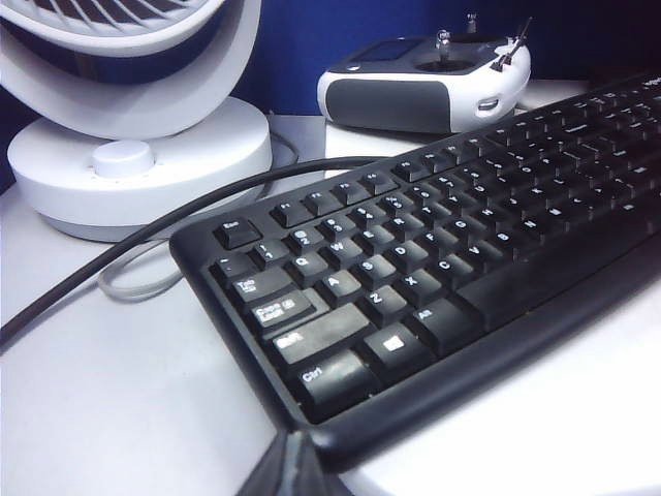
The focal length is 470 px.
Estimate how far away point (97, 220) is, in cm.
32.5
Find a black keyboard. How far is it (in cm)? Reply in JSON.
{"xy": [434, 249], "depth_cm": 21.7}
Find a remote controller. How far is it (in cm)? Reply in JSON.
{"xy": [423, 84], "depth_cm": 33.7}
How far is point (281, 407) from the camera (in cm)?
15.9
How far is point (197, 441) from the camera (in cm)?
21.9
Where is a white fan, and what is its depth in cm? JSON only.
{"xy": [135, 155], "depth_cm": 32.7}
